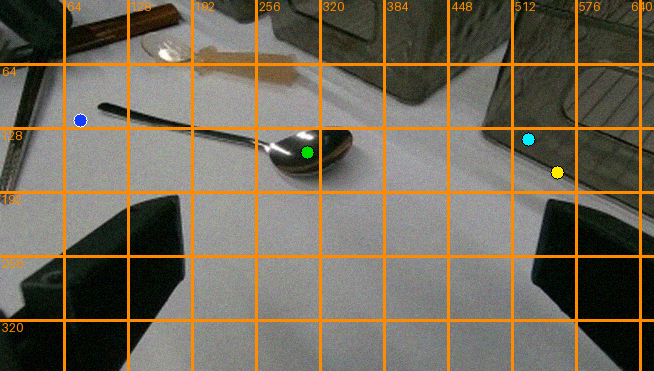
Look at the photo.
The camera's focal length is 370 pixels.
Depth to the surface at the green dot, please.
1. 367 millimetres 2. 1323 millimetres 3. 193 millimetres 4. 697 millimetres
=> 3. 193 millimetres
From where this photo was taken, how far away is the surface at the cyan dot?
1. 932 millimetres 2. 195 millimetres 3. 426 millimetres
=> 2. 195 millimetres
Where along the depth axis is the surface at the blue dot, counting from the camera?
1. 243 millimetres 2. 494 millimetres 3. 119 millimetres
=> 1. 243 millimetres
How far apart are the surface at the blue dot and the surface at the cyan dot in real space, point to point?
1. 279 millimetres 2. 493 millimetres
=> 1. 279 millimetres
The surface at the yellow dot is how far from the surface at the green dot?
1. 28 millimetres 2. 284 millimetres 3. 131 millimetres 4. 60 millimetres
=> 3. 131 millimetres
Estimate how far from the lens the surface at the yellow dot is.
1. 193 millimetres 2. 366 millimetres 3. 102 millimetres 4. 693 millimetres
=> 1. 193 millimetres
